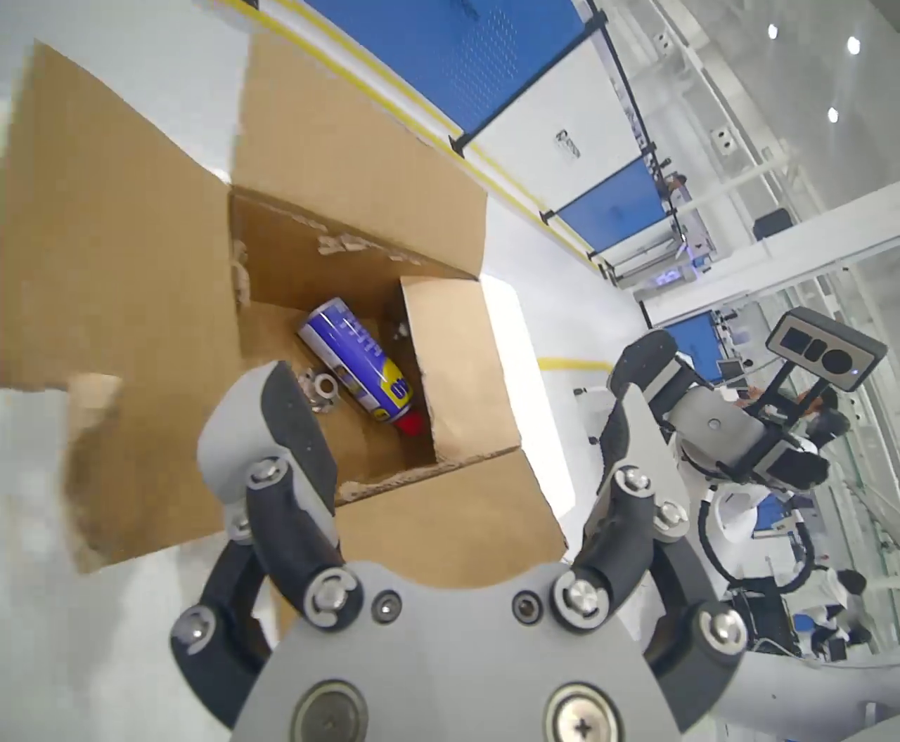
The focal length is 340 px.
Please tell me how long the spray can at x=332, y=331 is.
7.8 inches
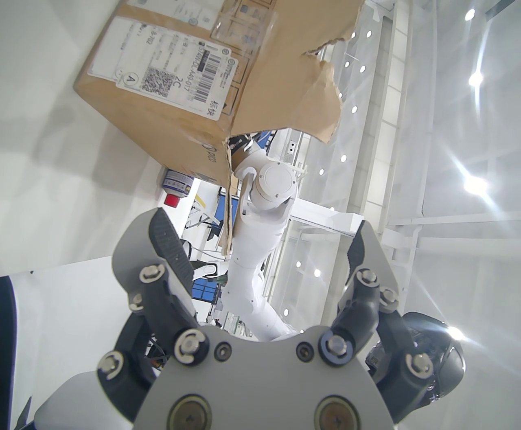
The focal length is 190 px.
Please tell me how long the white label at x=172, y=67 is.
5.3 inches
